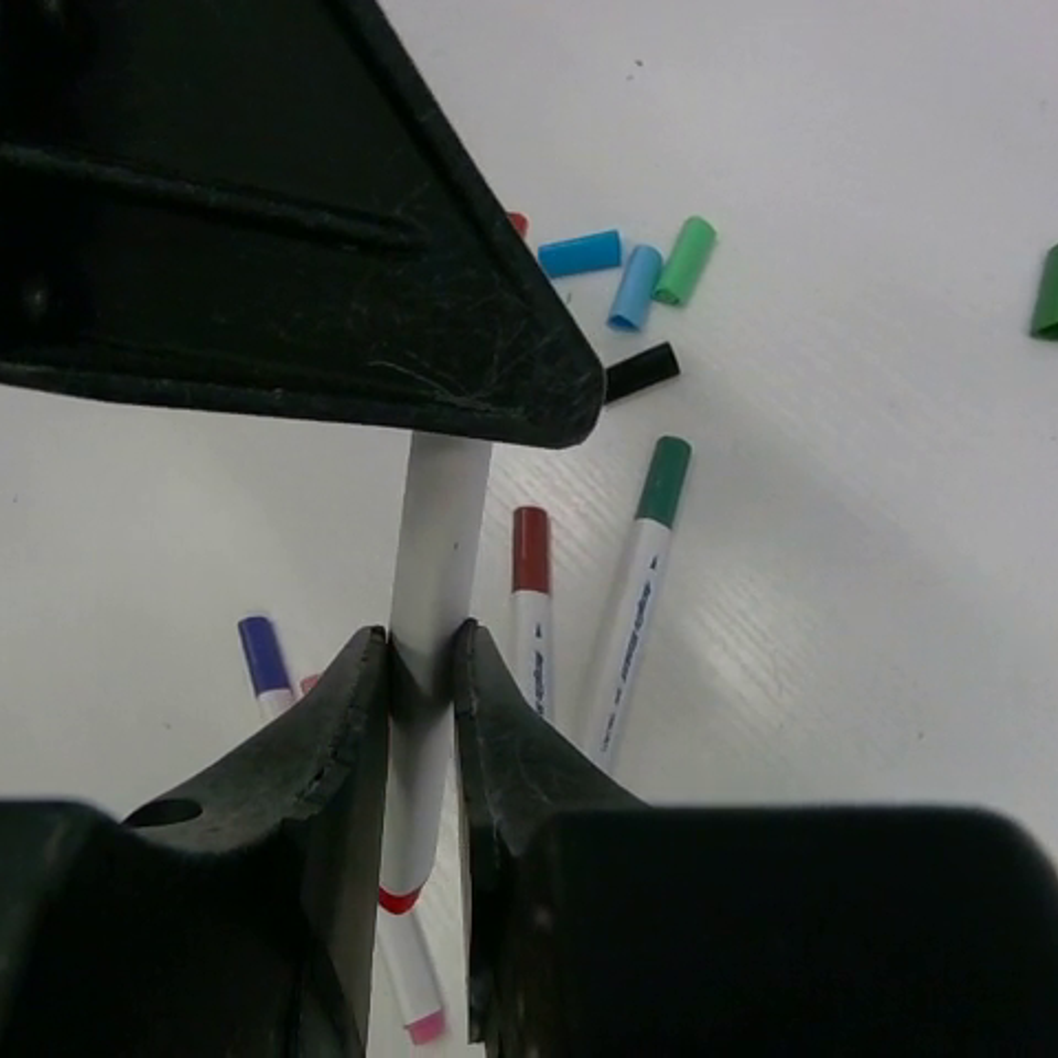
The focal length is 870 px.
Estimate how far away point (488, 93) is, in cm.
36.7
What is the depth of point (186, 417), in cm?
37.2
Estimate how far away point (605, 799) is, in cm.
7.7
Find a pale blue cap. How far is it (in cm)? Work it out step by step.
Position in the image: (633, 285)
Opposite edges: (623, 329), (650, 245)
Span in the image = √((650 - 623)² + (329 - 245)²) = 88 px
Real span ≈ 3.3 cm
Distance = focal length × real span / span in the image = 870 × 3.3 / 88 = 32.6 cm
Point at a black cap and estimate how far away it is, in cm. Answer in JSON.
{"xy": [640, 375], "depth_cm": 30.3}
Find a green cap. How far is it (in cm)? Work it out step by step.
Position in the image: (686, 258)
Opposite edges: (666, 302), (706, 221)
Span in the image = √((706 - 666)² + (302 - 221)²) = 90 px
Real span ≈ 3.3 cm
Distance = focal length × real span / span in the image = 870 × 3.3 / 90 = 31.9 cm
